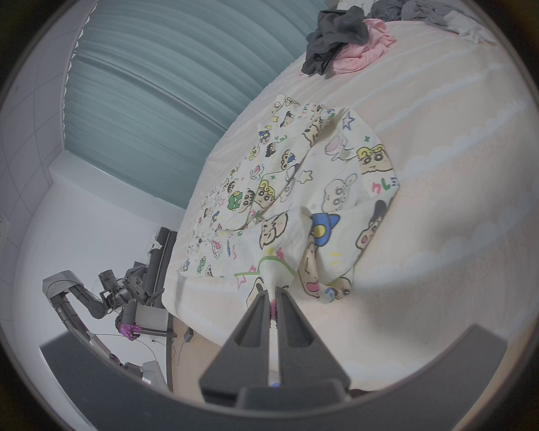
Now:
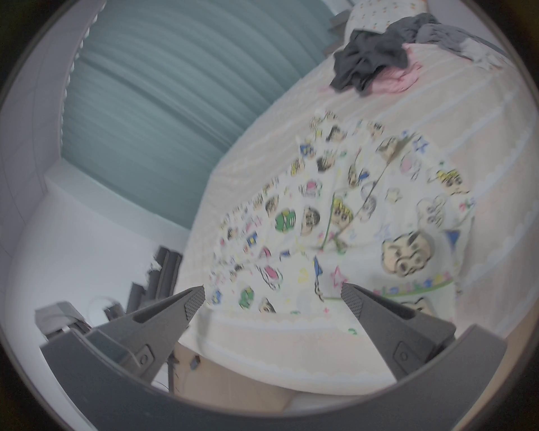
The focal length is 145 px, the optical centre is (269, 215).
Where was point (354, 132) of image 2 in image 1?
[300, 115]
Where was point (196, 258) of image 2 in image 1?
[183, 236]
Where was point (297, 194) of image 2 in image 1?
[248, 177]
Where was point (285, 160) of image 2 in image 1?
[252, 146]
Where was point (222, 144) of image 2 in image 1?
[218, 128]
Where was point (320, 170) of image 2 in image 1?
[267, 154]
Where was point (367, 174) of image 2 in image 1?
[294, 156]
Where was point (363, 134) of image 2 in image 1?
[307, 116]
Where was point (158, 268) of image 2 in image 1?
[159, 247]
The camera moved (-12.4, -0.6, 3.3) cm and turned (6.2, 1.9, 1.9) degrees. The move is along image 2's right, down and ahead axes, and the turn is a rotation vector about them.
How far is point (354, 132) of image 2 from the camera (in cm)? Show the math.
In image 1: (300, 115)
Lens distortion: too large to triangulate
Estimated depth ≈ 24.2 cm
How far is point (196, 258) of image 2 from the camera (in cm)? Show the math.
In image 1: (183, 236)
Lens distortion: too large to triangulate
Estimated depth ≈ 65.3 cm
